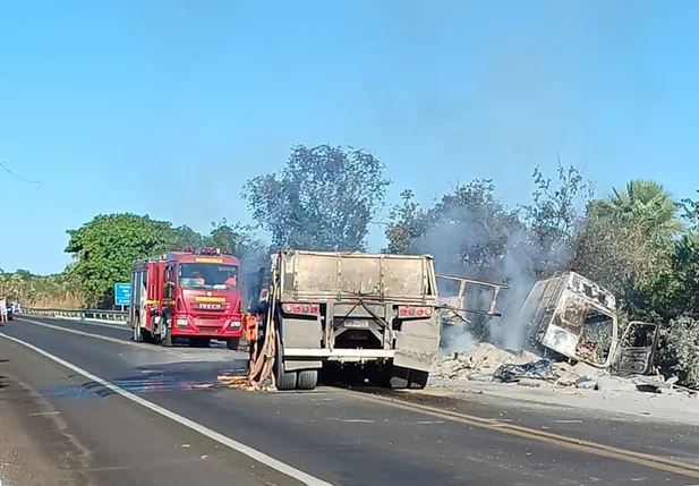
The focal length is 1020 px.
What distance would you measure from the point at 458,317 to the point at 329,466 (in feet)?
45.0

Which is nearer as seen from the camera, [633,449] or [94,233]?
[633,449]

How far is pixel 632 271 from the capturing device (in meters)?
25.3

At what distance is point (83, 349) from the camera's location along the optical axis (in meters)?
30.5

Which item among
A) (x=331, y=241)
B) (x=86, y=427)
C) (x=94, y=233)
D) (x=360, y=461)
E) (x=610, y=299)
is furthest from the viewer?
(x=94, y=233)

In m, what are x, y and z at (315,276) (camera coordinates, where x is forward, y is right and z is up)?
(17.50, -0.58, -0.58)

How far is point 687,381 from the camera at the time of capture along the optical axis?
20750 mm

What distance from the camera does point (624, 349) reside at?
22.4 metres

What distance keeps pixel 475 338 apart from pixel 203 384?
8.98 metres

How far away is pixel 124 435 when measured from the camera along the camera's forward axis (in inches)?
472

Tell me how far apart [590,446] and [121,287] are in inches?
2220

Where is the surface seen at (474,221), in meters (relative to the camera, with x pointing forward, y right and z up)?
(29.81, 3.65, 0.63)

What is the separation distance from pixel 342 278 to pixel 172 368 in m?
7.11

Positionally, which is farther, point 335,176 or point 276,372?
point 335,176

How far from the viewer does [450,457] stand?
9.97 metres

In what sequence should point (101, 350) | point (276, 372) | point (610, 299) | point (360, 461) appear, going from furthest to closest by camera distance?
point (101, 350) > point (610, 299) > point (276, 372) > point (360, 461)

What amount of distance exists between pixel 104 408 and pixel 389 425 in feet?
15.4

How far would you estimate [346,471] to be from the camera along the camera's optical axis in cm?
921

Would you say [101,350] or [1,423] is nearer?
[1,423]

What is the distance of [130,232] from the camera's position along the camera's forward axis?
7725 centimetres

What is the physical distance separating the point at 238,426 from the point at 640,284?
15.0 metres

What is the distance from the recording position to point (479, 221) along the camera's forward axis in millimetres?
29672

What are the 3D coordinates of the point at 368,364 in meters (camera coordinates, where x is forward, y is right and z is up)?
(18.73, 0.35, -2.23)
